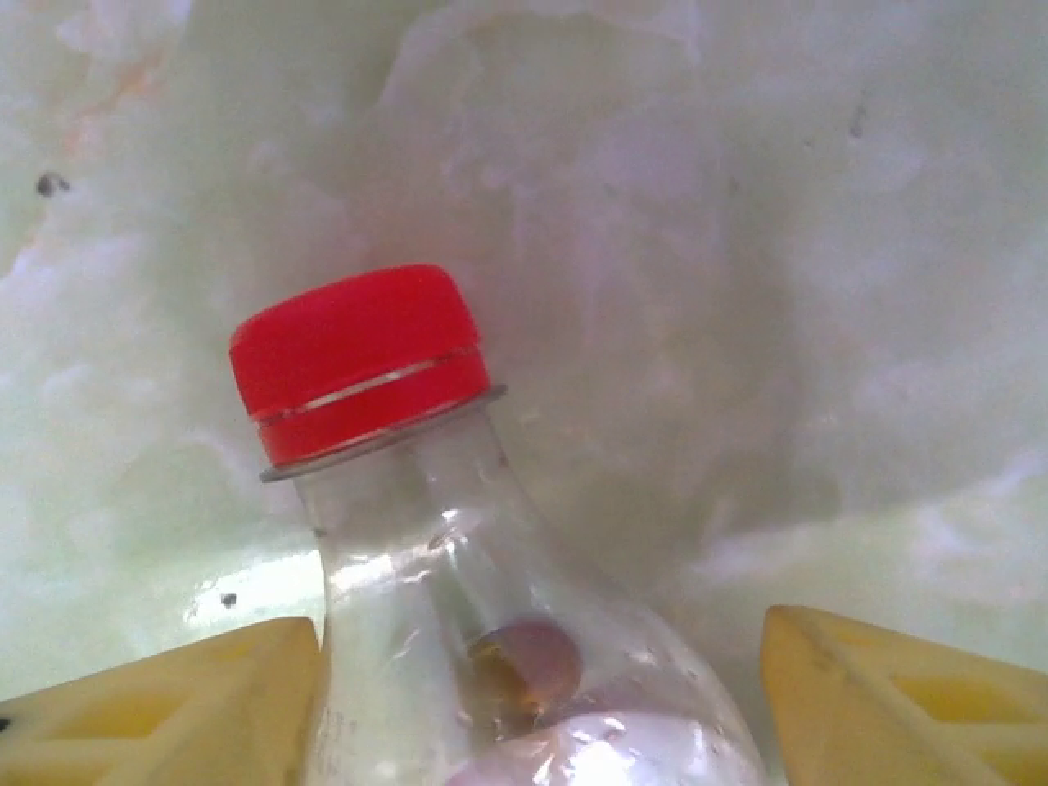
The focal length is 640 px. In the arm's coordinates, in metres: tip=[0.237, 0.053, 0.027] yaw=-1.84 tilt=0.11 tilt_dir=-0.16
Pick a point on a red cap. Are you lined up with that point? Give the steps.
Red cap: pixel (369, 352)
Where the gripper would land: (540, 568)
Error right in the picture: about -0.018 m
Error up in the picture: about 0.046 m
Picture right, in the arm's axes = (cos(yaw), sin(yaw)) = (cos(-1.84), sin(-1.84)) = (-0.266, -0.964)
Picture up, in the arm's axes = (-sin(yaw), cos(yaw)) = (0.964, -0.266)
Move = error right * picture right + error up * picture up = -0.018 * (-0.266, -0.964) + 0.046 * (0.964, -0.266) = (0.049, 0.005) m
Goal = tip + move = (0.237, 0.053) + (0.049, 0.005) = (0.286, 0.058) m
Length of the move = sqrt(0.049^2 + 0.005^2) = 0.049 m
Lined up (within 0.02 m)? 0.049 >= 0.02, so no
